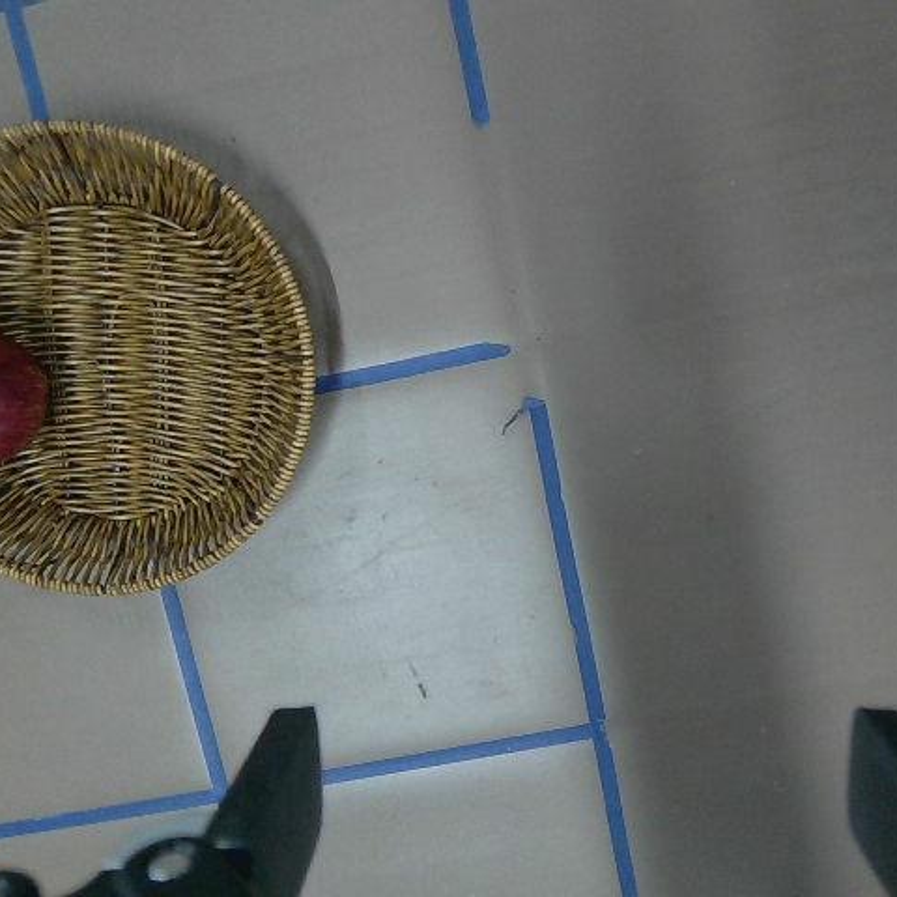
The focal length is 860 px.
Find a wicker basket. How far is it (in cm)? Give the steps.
Position in the image: (75, 238)
Edges: (102, 126), (102, 593)
Span in pixels = 593 - 126 = 467 px
Real span ≈ 24.6 cm
Depth = focal length · real span / span in pixels = 860 · 24.6 / 467 = 45.3 cm
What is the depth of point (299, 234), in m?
0.480
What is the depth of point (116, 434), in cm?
49.3
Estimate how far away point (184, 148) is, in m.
0.474
